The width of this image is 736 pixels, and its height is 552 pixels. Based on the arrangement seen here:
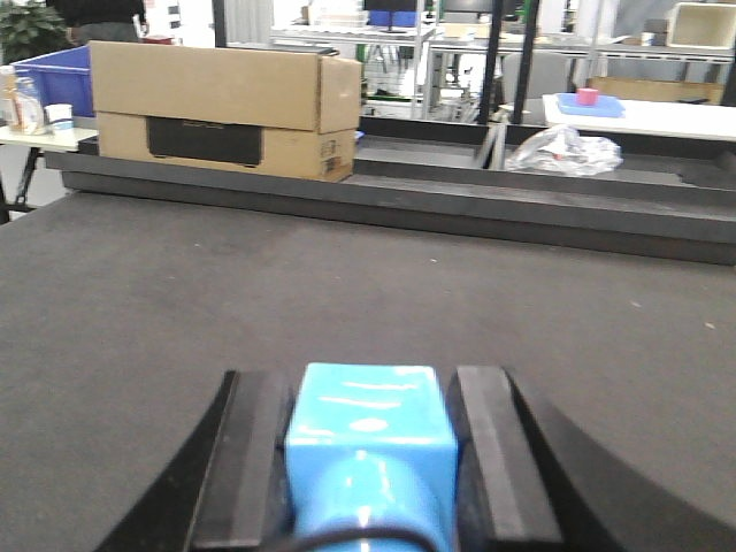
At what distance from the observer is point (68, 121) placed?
1.720 m

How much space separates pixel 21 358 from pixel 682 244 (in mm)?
974

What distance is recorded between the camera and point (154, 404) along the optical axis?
61.2 cm

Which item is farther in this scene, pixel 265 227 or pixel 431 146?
pixel 431 146

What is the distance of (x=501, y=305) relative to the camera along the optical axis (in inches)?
32.10

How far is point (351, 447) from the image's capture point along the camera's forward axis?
0.093 m

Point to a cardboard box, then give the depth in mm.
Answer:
(219, 109), 1059 mm

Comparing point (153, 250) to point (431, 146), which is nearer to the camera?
point (153, 250)

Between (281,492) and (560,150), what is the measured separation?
1.730 m

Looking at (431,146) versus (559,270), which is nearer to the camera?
(559,270)

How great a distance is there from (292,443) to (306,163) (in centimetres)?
99.6

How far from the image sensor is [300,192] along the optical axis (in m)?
1.064

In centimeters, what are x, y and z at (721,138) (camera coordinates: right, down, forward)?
(113.6, -38.1, 184.0)

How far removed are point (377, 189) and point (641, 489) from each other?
0.957 m

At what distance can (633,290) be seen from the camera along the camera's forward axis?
86.0 cm

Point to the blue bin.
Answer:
(52,71)

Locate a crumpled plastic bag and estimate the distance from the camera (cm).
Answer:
(558,150), 168.4 cm

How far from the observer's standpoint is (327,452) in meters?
0.093

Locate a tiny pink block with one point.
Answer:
(588,96)

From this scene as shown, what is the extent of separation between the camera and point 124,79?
1.078 m

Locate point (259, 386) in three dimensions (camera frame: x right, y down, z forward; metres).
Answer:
(-0.020, 0.024, 0.106)
